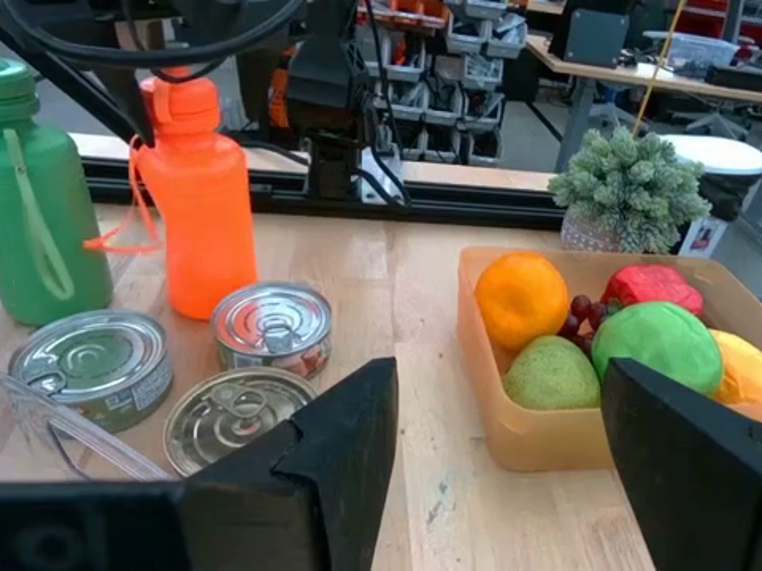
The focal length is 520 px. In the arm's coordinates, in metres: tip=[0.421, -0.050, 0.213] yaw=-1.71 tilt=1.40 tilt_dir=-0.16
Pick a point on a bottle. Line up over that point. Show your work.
Bottle: at (10, 165)
Spot straight below the gripper: below the picture
Error right in the picture ≈ -0.276 m
Error up in the picture ≈ 0.222 m
Picture right, in the arm's axes = (cos(yaw), sin(yaw)) = (cos(-1.71), sin(-1.71)) = (-0.139, -0.990)
Picture up, in the arm's axes = (-sin(yaw), cos(yaw)) = (0.990, -0.139)
Move = error right × picture right + error up × picture up = -0.276 × (-0.139, -0.990) + 0.222 × (0.990, -0.139) = (0.258, 0.242) m
Goal = tip + move = (0.421, -0.050) + (0.258, 0.242) = (0.679, 0.192) m
Length of the move = √(0.258² + 0.242²) = 0.354 m
Already lined up (within 0.02 m)? 0.354 ≥ 0.02, so no
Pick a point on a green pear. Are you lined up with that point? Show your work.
Green pear: at (550, 381)
Spot straight below the gripper: below the picture
Error right in the picture ≈ 0.068 m
Error up in the picture ≈ 0.163 m
Picture right, in the arm's axes = (cos(yaw), sin(yaw)) = (cos(-1.71), sin(-1.71)) = (-0.139, -0.990)
Picture up, in the arm's axes = (-sin(yaw), cos(yaw)) = (0.990, -0.139)
Move = error right × picture right + error up × picture up = 0.068 × (-0.139, -0.990) + 0.163 × (0.990, -0.139) = (0.152, -0.090) m
Goal = tip + move = (0.421, -0.050) + (0.152, -0.090) = (0.573, -0.140) m
Length of the move = √(0.152² + (-0.090)²) = 0.177 m
Lined up (within 0.02 m)? 0.177 ≥ 0.02, so no
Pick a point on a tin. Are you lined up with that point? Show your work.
Tin: at (91, 359)
Spot straight below the gripper: below the picture
Error right in the picture ≈ -0.220 m
Error up in the picture ≈ 0.172 m
Picture right, in the arm's axes = (cos(yaw), sin(yaw)) = (cos(-1.71), sin(-1.71)) = (-0.139, -0.990)
Picture up, in the arm's axes = (-sin(yaw), cos(yaw)) = (0.990, -0.139)
Move = error right × picture right + error up × picture up = -0.220 × (-0.139, -0.990) + 0.172 × (0.990, -0.139) = (0.201, 0.194) m
Goal = tip + move = (0.421, -0.050) + (0.201, 0.194) = (0.622, 0.144) m
Length of the move = √(0.201² + 0.194²) = 0.279 m
Lined up (within 0.02 m)? 0.279 ≥ 0.02, so no
